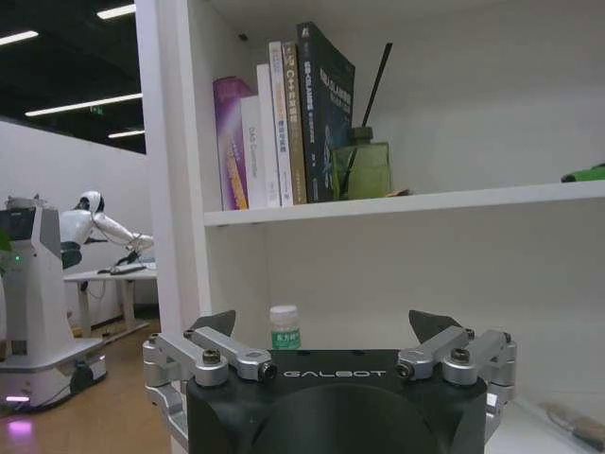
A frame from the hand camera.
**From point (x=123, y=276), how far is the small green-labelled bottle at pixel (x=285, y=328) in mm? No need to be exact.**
The Euclidean distance from point (x=123, y=276) to the small green-labelled bottle at pixel (x=285, y=328) measures 2962 millimetres.

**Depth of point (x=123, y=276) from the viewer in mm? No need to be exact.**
Relative to the camera, point (x=123, y=276) sits at a depth of 3072 millimetres.

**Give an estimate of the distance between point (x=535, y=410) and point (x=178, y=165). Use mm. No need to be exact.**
The direct distance between point (x=535, y=410) and point (x=178, y=165) works out to 785 millimetres.

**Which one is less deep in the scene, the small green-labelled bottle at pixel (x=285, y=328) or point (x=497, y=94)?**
In the comparison between the small green-labelled bottle at pixel (x=285, y=328) and point (x=497, y=94), the closer to the camera is the small green-labelled bottle at pixel (x=285, y=328).

